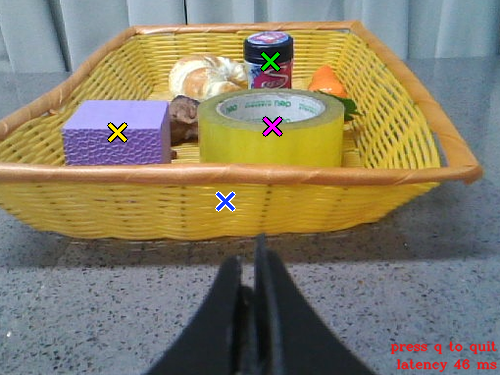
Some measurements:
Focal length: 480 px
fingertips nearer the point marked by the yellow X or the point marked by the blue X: point marked by the blue X
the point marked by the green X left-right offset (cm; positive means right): 1.9
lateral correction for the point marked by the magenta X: right
